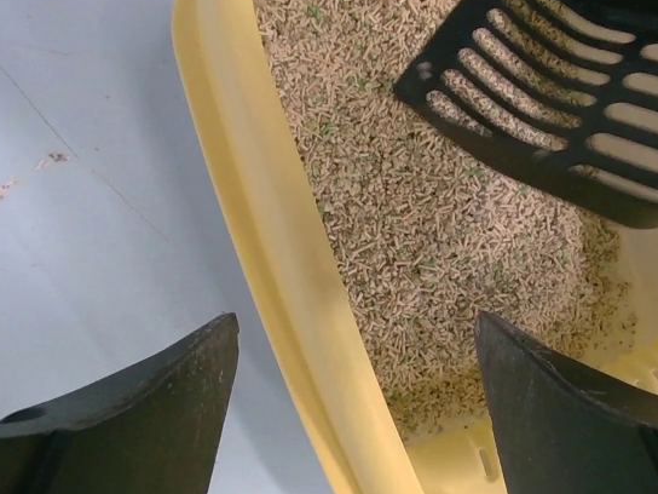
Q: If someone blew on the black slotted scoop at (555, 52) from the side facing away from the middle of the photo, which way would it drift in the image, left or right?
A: Left.
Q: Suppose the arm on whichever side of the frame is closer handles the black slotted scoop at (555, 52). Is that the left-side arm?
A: No.
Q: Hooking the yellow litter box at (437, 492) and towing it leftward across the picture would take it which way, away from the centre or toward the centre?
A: Toward the centre.
